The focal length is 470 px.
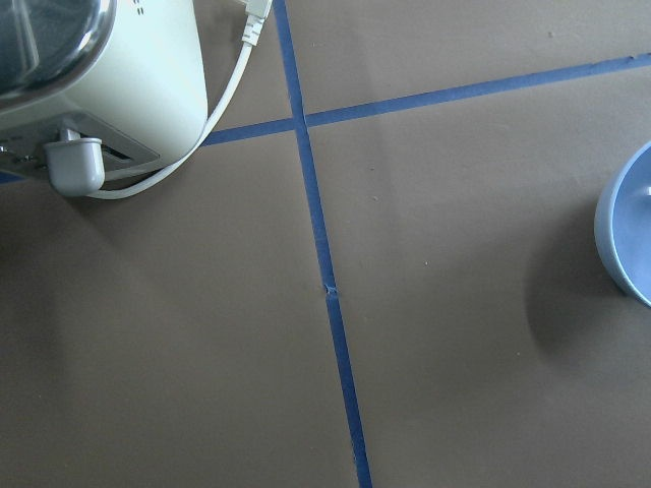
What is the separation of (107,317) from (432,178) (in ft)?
0.893

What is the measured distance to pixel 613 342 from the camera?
36.5 centimetres

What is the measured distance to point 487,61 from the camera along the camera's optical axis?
14.48 inches

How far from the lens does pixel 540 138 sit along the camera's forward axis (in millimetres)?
367

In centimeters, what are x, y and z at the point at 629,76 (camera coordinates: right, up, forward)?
(23.7, 13.3, 36.8)

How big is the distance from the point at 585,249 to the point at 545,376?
0.103 m

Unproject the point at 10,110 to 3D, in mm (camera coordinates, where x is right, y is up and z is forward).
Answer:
(-133, 58, 199)

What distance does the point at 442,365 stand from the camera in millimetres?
364

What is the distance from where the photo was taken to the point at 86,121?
0.230 meters

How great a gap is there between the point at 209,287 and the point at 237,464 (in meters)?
0.137

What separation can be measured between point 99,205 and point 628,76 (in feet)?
1.388

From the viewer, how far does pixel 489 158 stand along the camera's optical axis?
1.203 feet

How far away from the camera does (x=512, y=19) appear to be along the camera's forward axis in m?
0.368

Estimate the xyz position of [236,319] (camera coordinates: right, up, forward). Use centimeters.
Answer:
(-6.9, -5.6, 36.3)

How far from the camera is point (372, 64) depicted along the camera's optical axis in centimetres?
36.7

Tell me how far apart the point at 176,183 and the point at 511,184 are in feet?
0.848

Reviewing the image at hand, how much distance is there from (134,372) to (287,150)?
0.677 feet

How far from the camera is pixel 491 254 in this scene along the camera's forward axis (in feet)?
1.200
